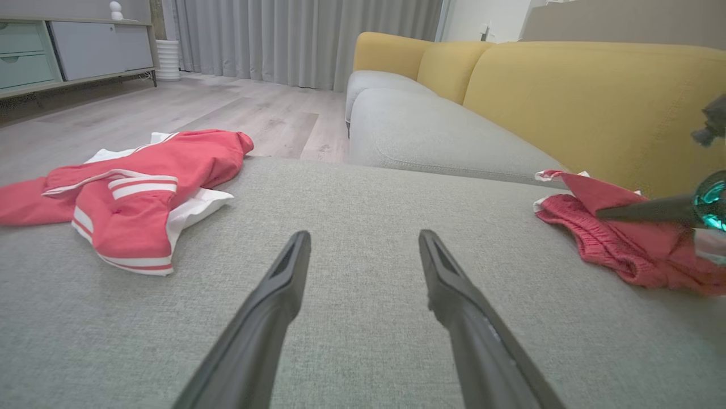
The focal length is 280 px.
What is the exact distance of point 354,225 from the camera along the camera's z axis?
0.280 metres

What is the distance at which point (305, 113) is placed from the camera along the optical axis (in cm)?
228.5

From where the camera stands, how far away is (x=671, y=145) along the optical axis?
58.6 cm

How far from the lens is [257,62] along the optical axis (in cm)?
332.2

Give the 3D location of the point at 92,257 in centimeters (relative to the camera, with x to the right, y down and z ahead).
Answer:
(-21.2, 3.1, 20.7)

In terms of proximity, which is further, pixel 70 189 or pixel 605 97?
pixel 605 97

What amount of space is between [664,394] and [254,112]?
2.357m

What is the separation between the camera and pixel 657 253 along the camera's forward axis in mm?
243

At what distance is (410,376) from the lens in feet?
0.548

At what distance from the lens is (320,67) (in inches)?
133.14

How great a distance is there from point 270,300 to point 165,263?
0.170 m

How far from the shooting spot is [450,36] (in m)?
2.763

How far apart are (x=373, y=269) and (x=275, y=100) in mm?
2689

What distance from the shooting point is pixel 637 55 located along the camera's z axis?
650 millimetres

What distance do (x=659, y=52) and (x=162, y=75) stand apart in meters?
3.459

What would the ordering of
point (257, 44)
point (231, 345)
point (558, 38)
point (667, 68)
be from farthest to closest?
point (257, 44) > point (558, 38) > point (667, 68) > point (231, 345)

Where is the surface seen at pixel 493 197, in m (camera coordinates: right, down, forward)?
(0.183, -0.028, 0.389)

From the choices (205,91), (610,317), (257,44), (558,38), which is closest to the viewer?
(610,317)

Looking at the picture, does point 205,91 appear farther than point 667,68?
Yes

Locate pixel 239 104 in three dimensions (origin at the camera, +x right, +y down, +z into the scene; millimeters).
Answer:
(-1015, -917, 2231)

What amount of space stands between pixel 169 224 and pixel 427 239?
0.227 metres

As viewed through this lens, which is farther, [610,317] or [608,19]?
[608,19]

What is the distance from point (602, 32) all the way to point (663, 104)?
764mm
